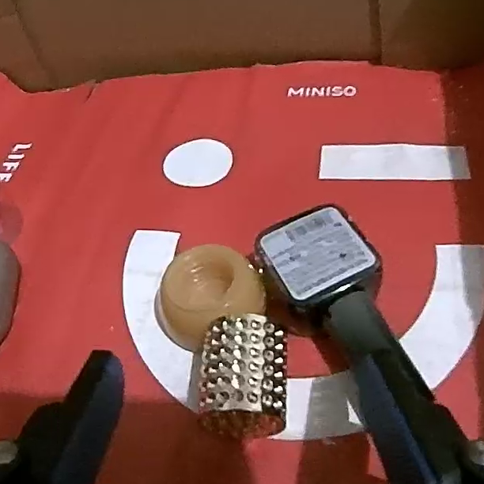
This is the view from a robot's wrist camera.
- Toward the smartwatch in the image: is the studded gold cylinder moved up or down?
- up
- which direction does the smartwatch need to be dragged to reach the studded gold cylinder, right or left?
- left
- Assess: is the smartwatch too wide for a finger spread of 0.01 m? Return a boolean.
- true
